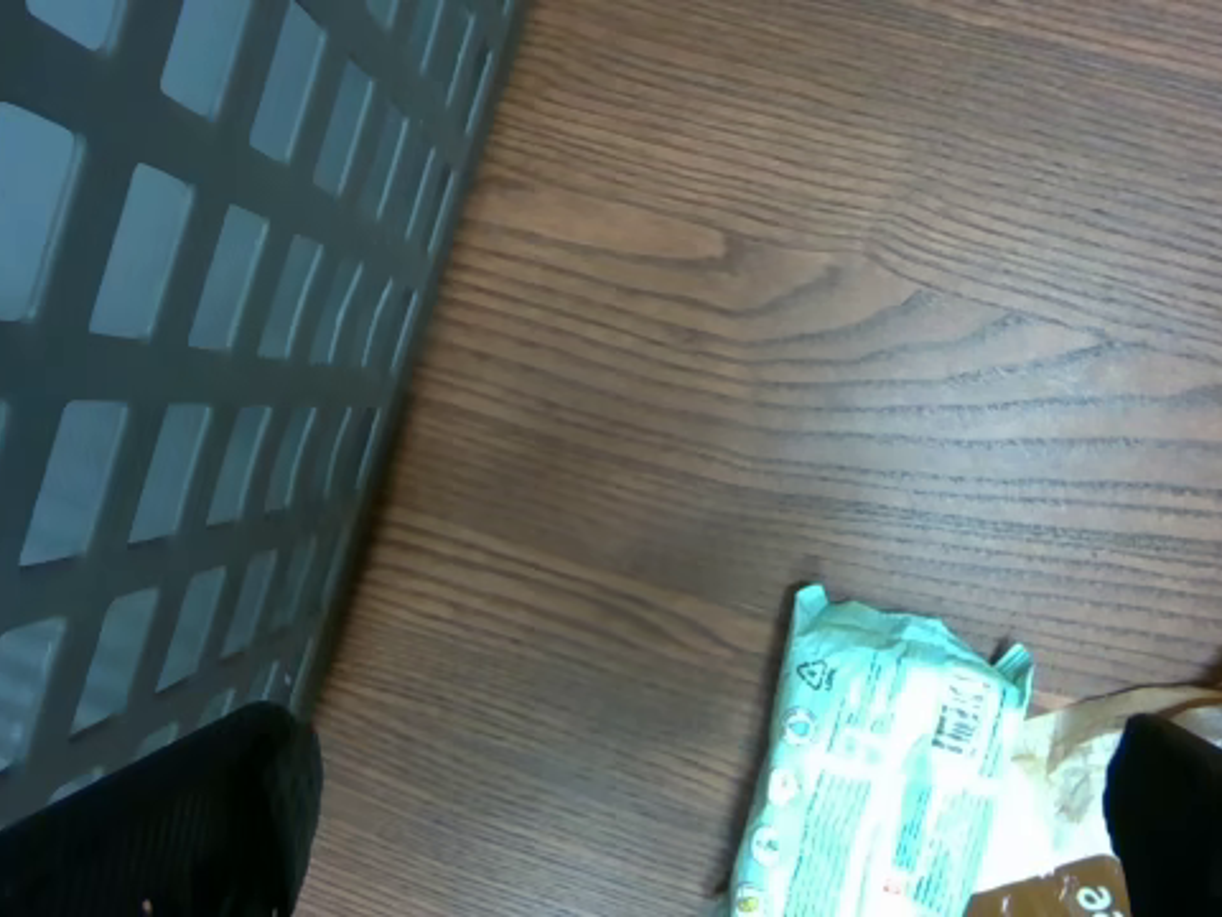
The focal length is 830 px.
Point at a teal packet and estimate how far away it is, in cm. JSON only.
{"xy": [897, 714], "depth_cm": 25.7}
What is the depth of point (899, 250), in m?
0.277
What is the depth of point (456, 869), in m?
0.293
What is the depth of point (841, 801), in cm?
25.8
